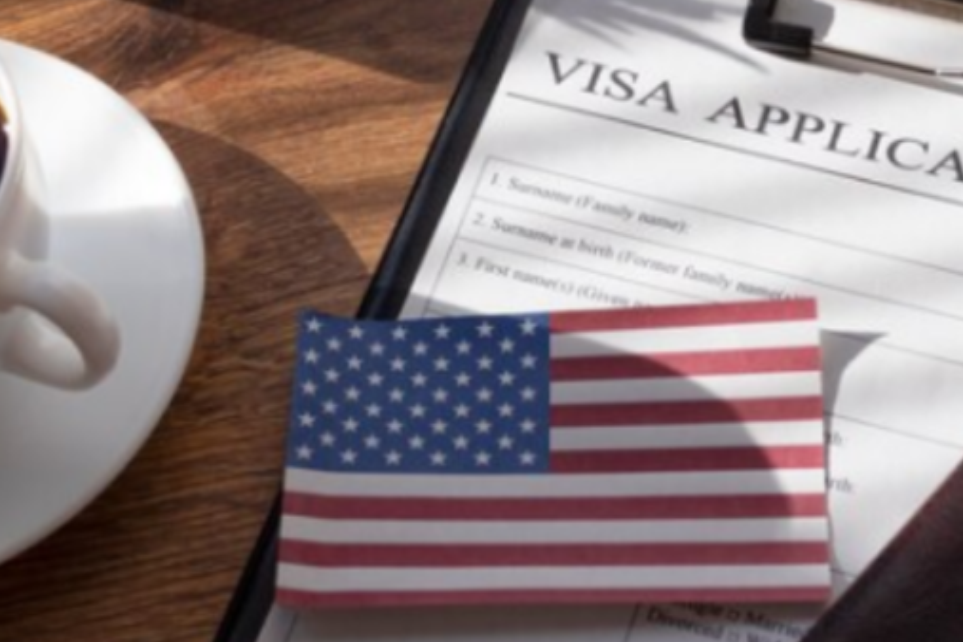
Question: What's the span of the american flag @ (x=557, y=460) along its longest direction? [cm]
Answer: 10.3 centimeters

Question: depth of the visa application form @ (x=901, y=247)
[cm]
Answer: 68.7 centimeters

